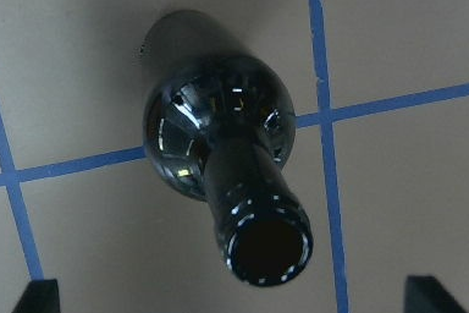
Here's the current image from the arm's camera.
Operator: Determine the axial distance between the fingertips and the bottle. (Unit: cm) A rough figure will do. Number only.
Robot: 9
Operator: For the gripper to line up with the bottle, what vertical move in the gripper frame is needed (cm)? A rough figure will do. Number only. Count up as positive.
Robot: +4
